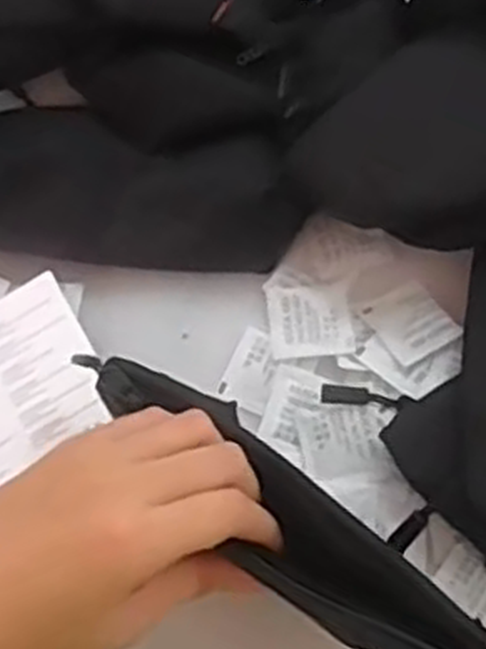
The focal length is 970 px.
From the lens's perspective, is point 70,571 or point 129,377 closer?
point 70,571

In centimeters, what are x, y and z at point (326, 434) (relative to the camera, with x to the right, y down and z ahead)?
(4.1, 5.3, 48.4)

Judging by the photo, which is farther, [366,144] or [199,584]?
[366,144]

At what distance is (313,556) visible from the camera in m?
0.39

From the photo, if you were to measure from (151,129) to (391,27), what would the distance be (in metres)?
0.14

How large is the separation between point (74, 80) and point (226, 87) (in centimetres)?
9.6

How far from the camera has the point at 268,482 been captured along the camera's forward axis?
392mm

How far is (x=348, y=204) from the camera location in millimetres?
480

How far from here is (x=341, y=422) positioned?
48.4cm

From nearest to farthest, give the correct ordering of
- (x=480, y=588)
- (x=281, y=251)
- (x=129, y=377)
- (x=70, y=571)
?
(x=70, y=571) < (x=129, y=377) < (x=480, y=588) < (x=281, y=251)

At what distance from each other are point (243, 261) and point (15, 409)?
0.13 metres

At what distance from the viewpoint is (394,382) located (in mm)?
490

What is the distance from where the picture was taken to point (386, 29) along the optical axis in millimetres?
510

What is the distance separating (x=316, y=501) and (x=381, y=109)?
21.5 centimetres

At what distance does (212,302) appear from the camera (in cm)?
50.7

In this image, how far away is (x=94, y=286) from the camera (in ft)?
1.67

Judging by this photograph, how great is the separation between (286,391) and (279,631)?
4.37 inches

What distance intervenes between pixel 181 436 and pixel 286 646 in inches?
5.97

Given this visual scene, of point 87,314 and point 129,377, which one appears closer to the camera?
point 129,377

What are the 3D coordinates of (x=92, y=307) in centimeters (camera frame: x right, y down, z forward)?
(-7.7, -0.9, 50.7)

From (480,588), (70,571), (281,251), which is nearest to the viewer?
(70,571)

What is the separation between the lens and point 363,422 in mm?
484

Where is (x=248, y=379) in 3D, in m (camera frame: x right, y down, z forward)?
(0.003, 0.027, 0.496)
